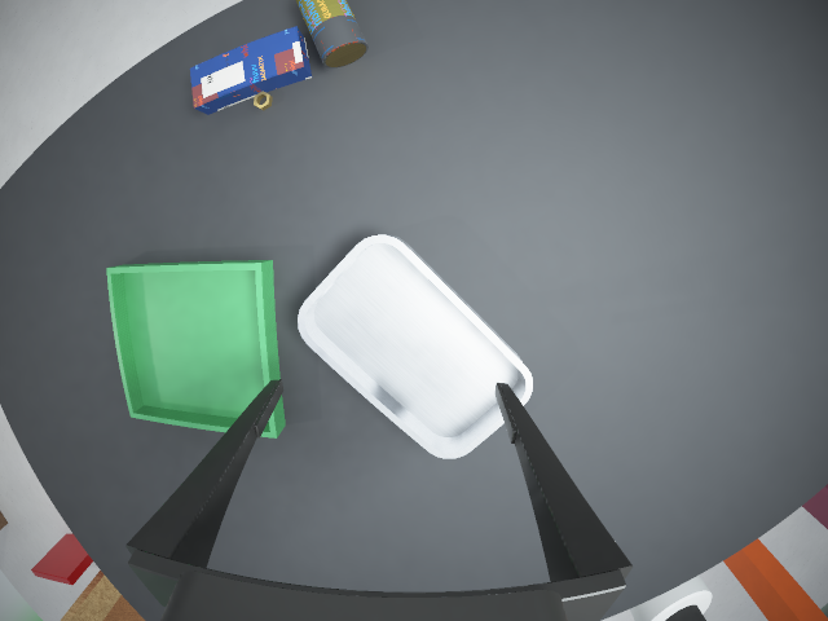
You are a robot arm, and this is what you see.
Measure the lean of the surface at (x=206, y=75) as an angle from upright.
90 degrees
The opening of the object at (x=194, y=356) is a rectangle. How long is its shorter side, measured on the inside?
9.7 cm
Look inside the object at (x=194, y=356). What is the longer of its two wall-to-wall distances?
10.9 cm
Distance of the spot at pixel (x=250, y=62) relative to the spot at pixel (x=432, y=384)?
21.2 cm
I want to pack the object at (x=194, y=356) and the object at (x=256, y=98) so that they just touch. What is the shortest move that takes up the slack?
8.9 cm
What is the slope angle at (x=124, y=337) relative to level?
86 degrees
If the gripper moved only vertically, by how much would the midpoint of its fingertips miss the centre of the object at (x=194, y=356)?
12.9 cm
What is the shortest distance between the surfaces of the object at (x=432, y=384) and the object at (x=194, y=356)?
2.1 cm
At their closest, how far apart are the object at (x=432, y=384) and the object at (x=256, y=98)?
9.9 cm
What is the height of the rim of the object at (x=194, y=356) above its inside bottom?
1.4 cm
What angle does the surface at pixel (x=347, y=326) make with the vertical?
90 degrees
